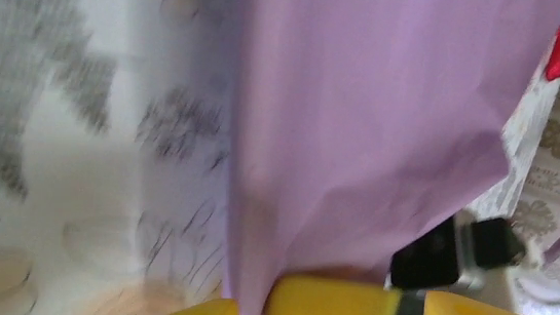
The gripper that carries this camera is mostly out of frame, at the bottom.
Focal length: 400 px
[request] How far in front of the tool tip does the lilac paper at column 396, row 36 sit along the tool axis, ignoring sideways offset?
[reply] roughly 7.6 centimeters
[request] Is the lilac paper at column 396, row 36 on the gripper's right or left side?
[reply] right
